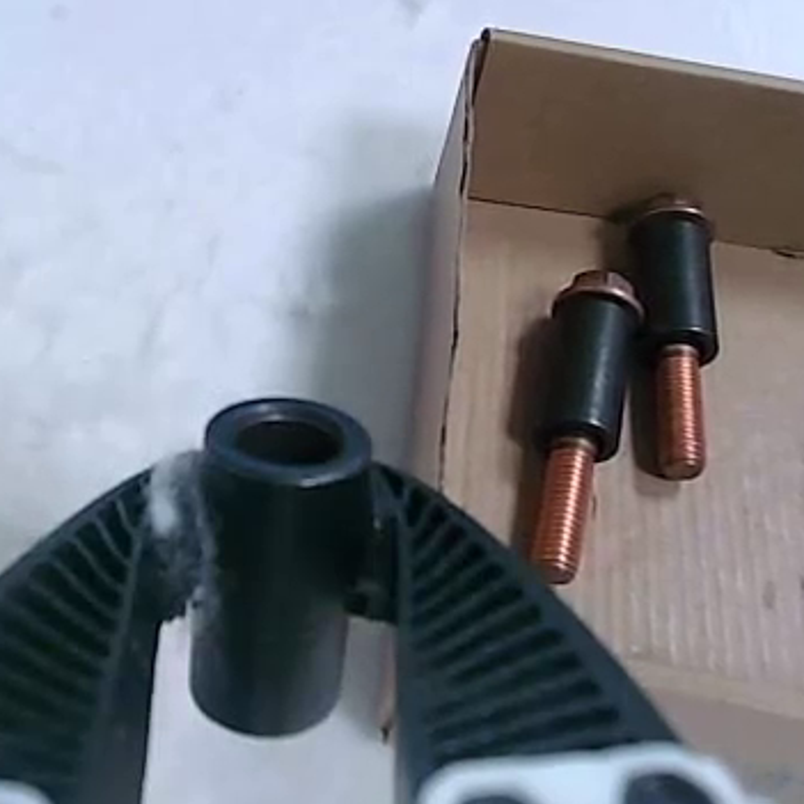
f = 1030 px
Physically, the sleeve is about 4.1cm in length.
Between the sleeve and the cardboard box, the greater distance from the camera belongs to the cardboard box.
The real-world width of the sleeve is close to 2.0cm.
